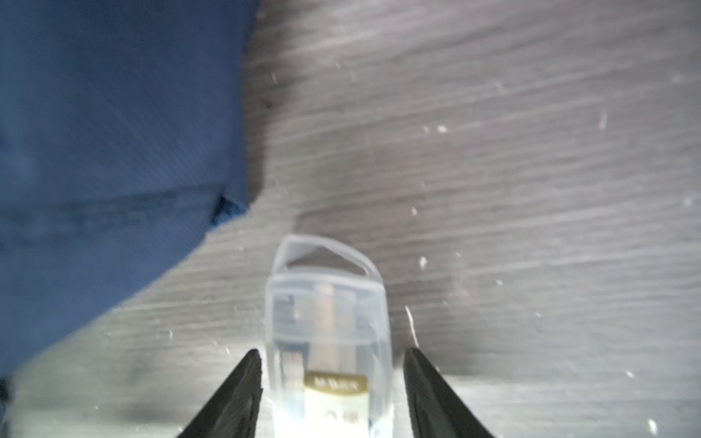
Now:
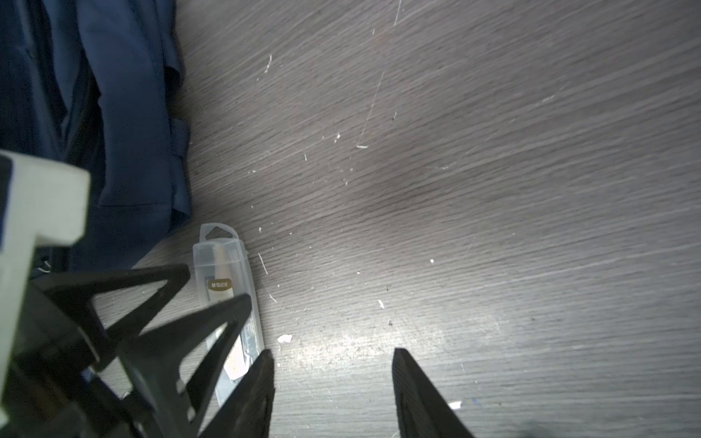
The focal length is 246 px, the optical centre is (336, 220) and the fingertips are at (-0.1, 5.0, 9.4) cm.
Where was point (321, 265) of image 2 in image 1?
[551, 349]
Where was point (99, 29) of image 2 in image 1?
out of view
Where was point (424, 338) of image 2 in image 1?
out of view
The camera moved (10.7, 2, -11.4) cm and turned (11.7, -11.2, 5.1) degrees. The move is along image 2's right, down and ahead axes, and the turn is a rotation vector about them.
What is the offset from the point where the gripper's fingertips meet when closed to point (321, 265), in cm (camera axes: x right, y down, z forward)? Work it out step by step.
In image 1: (551, 349)
Lens distortion: small
With the camera's turn undone = (551, 349) rotated by (-11.7, 11.2, -5.1) degrees = (725, 438)
Parallax in x = 725 - 321 = 404 px
Pixels from centre = 725 - 336 = 389 px
Depth = (focal length × move right - pixels from centre × move ahead) / parallax = (246 × 10.7 - 389 × (-11.4)) / 404 = (2632.2 - (-4434.6)) / 404 = 7066.8 / 404 = 17.5 cm
Right of the camera ≈ -1.1 cm
Down from the camera ≈ 3.0 cm
From the fingertips = (right, down, depth) - fingertips = (-1.1, 3.0, 17.5) - (-0.1, 5.0, 9.4) = (-1.0, -2.0, 8.1) cm
Would the fingertips close on that exact spot? no
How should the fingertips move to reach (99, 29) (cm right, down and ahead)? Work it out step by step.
In image 1: out of view, so can't triangulate
Estimated depth ≈ 15.7 cm
Right of the camera ≈ -15.2 cm
Down from the camera ≈ -11.5 cm
From the fingertips = (right, down, depth) - fingertips = (-15.2, -11.5, 15.7) - (-0.1, 5.0, 9.4) = (-15.1, -16.5, 6.3) cm
Would the fingertips close on that exact spot? no
